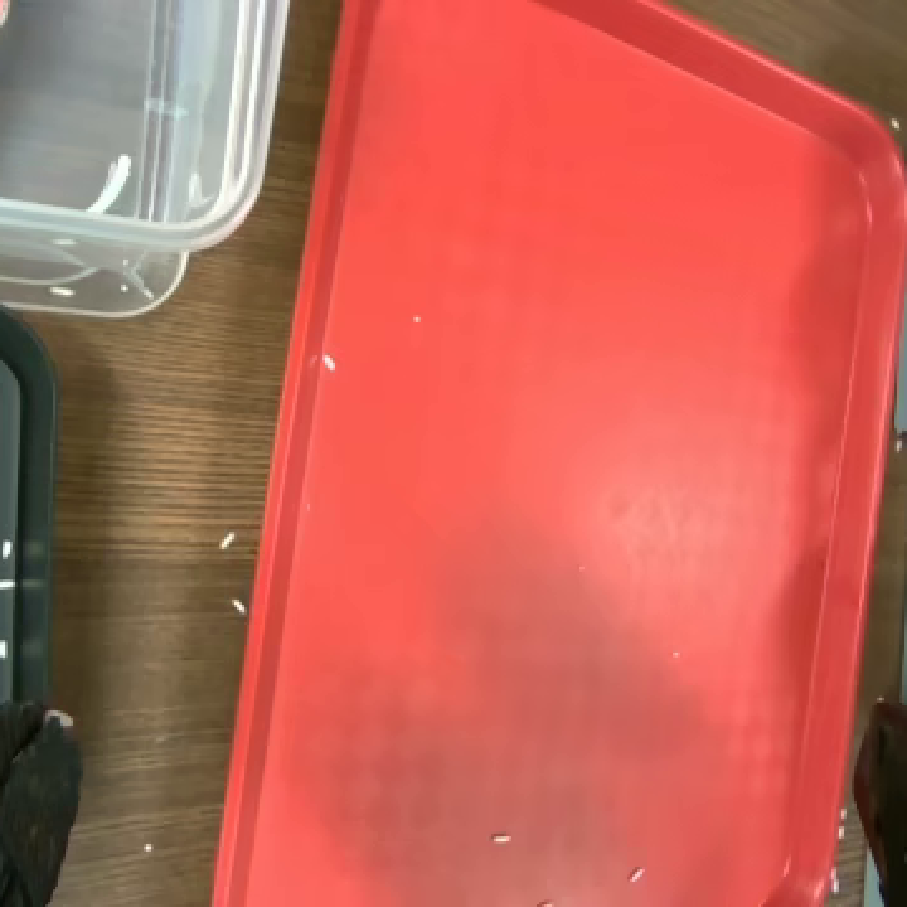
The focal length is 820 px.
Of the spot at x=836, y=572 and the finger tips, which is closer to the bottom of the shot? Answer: The finger tips.
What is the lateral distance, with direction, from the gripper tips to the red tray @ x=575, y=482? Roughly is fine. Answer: 4 cm to the right.
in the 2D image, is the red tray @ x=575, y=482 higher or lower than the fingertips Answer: Higher.
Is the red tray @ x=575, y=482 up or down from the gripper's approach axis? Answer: Down.
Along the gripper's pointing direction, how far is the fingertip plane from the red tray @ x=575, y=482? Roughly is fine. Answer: Around 23 cm.
